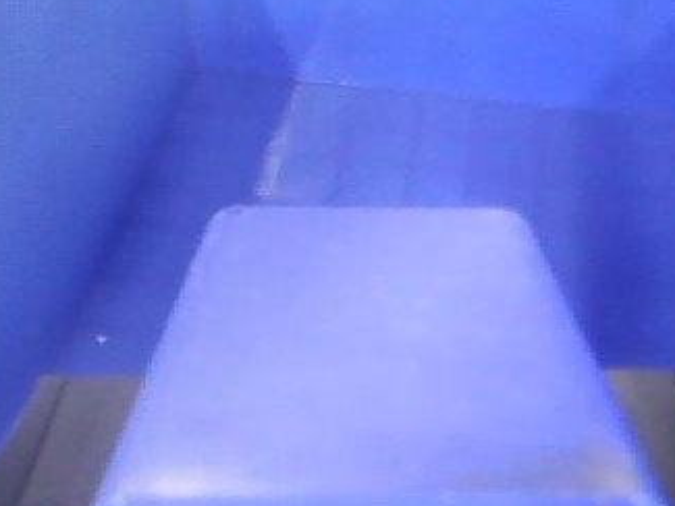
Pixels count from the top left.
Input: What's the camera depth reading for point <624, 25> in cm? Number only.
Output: 49.7
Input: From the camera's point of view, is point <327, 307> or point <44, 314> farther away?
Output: point <44, 314>
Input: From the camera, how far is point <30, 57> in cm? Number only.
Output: 36.3
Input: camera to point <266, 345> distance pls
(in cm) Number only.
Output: 8.9
